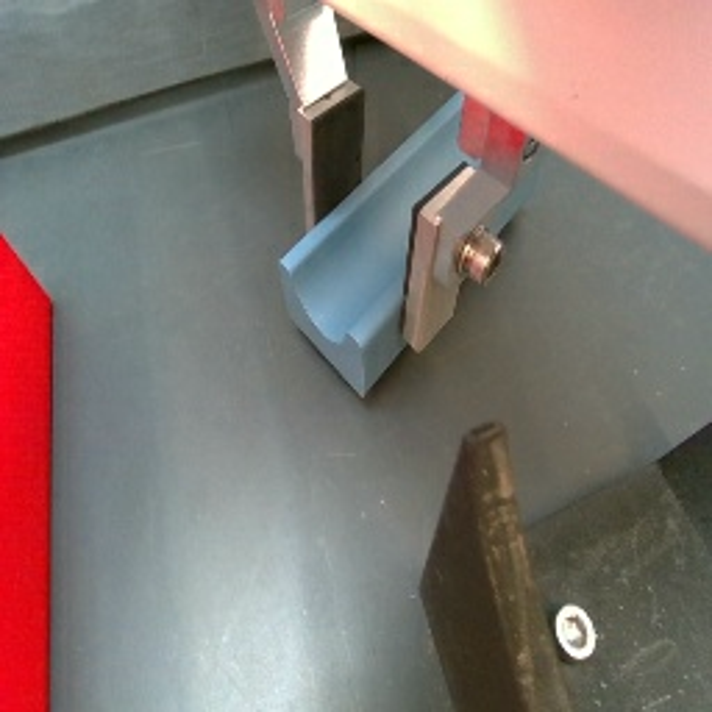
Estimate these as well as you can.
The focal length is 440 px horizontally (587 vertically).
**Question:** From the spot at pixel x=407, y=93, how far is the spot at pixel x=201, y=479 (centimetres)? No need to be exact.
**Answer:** Roughly 17 centimetres.

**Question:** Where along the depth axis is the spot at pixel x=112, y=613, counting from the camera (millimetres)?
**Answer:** About 126 millimetres.

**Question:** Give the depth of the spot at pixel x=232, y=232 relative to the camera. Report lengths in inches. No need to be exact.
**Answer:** It's 7 inches away.

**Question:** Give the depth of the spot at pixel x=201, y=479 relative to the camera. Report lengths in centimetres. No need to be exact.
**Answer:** The camera is 14 centimetres from the spot at pixel x=201, y=479.

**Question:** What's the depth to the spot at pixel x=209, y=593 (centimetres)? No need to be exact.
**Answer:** Depth: 13 centimetres.

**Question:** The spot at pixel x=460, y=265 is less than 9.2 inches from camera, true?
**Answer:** yep

